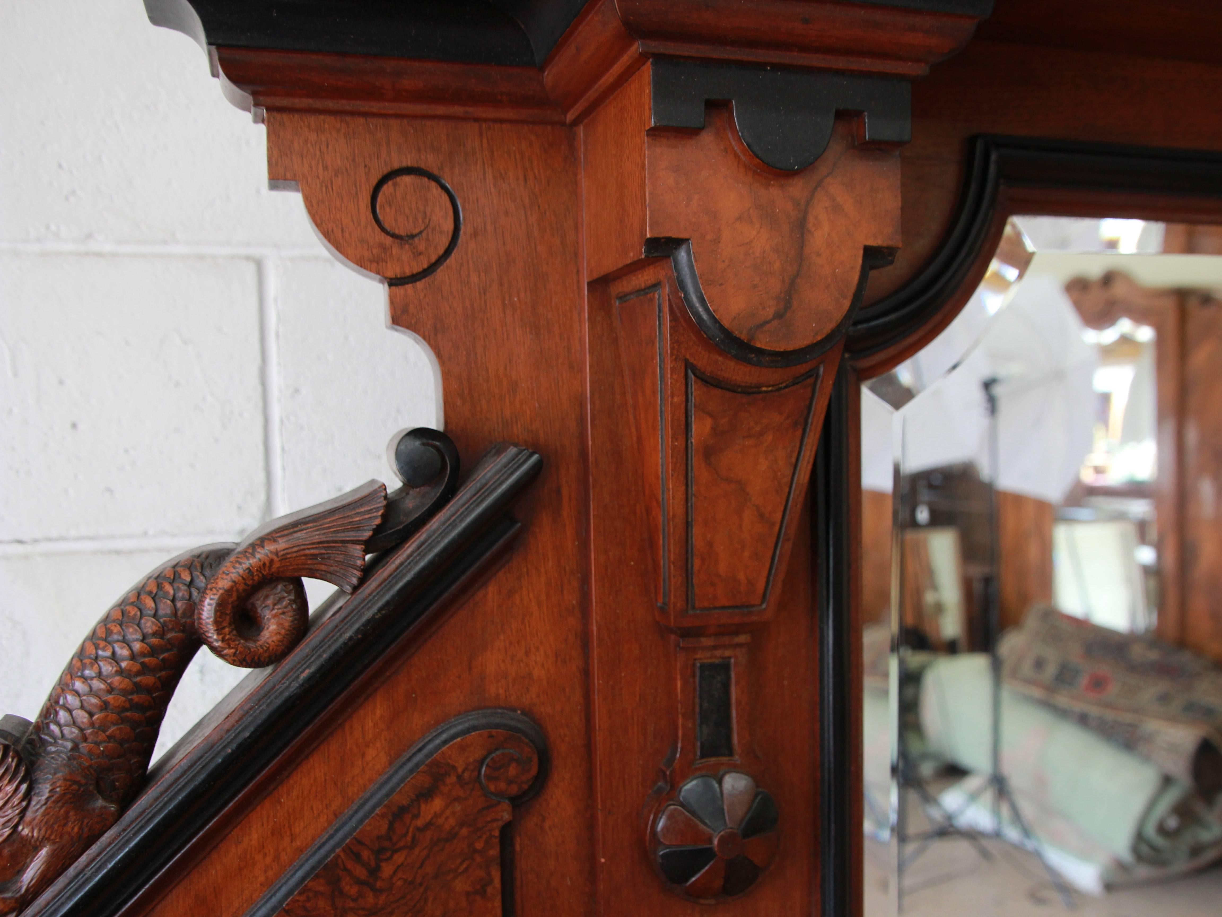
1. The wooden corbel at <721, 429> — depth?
about 52.4 cm
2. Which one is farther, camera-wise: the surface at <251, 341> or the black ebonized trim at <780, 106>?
the surface at <251, 341>
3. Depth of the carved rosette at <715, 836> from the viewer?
about 56.7 cm
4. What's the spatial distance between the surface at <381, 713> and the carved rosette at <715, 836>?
about 16.9 cm
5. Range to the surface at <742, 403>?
about 52.2 cm
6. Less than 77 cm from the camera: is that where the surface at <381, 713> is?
yes
